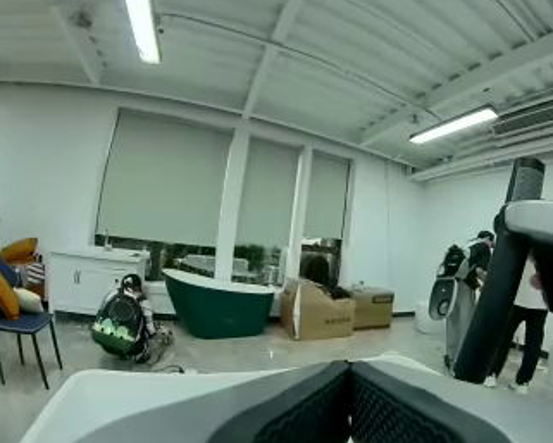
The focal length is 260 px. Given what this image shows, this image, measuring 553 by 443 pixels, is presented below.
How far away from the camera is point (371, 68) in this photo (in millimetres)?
2197

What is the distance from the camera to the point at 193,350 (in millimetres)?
2335

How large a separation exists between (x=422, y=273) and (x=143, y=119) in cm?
474.2

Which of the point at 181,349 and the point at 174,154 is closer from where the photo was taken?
the point at 181,349

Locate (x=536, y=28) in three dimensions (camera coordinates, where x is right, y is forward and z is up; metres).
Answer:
(1.739, 1.035, 1.485)

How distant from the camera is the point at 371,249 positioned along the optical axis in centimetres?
380.5

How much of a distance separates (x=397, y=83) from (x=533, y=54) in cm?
133.0

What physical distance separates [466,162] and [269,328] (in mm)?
3434

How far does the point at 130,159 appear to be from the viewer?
3.19 meters

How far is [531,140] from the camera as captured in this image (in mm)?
1964

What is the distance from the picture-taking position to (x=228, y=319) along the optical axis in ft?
8.82

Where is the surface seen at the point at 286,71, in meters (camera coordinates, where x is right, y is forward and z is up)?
(0.050, 2.555, 1.559)

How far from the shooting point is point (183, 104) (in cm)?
327.2

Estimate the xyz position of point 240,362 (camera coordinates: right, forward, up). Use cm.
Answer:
(-36.5, 217.4, -123.8)

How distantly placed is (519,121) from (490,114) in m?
0.52

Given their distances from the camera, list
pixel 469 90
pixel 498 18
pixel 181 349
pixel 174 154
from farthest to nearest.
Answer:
pixel 174 154 → pixel 181 349 → pixel 469 90 → pixel 498 18

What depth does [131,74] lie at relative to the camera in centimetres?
286.4

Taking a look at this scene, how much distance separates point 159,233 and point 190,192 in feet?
2.10

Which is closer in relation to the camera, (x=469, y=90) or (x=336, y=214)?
(x=469, y=90)

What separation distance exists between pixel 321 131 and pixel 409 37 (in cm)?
185.8

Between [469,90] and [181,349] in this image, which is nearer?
[469,90]

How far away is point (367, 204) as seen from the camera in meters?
3.84

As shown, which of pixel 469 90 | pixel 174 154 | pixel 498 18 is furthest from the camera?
pixel 174 154
